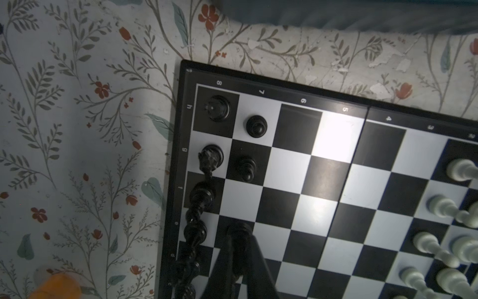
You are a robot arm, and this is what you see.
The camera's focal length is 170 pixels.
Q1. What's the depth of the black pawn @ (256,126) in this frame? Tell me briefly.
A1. It's about 4.8 inches away.

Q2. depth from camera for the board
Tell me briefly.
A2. Approximately 5.2 inches.

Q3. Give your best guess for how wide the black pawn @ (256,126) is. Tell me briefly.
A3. It's about 0.6 inches across.

